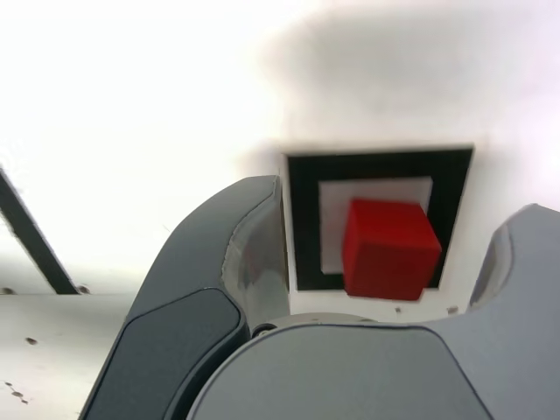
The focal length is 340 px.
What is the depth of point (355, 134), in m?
0.175
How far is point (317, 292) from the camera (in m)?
0.244
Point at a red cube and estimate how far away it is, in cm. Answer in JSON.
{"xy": [391, 248], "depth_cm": 16.5}
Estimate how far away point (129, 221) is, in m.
0.219
